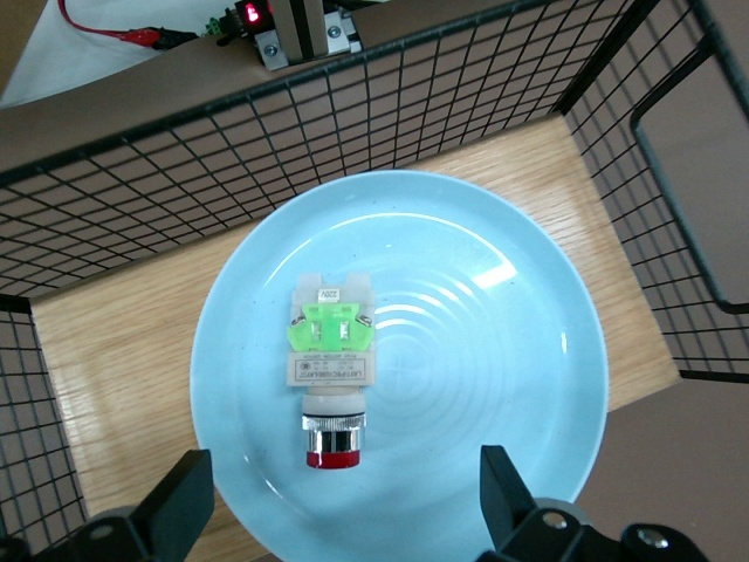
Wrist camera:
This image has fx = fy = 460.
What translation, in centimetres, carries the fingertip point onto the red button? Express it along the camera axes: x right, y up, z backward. (-1.6, -1.1, -2.8)
